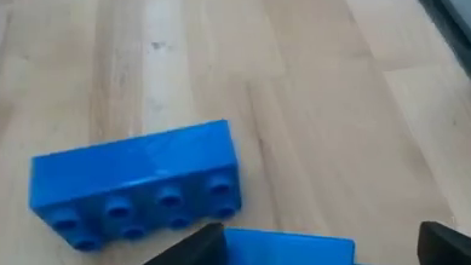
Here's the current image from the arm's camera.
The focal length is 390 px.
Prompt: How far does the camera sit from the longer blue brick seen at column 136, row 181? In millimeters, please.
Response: The longer blue brick seen at column 136, row 181 sits 117 millimeters from the camera.

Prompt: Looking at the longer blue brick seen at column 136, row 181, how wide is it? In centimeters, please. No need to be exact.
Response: The breadth of the longer blue brick seen at column 136, row 181 is about 3 centimeters.

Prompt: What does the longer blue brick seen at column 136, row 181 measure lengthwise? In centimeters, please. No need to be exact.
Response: The physical length of the longer blue brick seen at column 136, row 181 comes to roughly 6 centimeters.

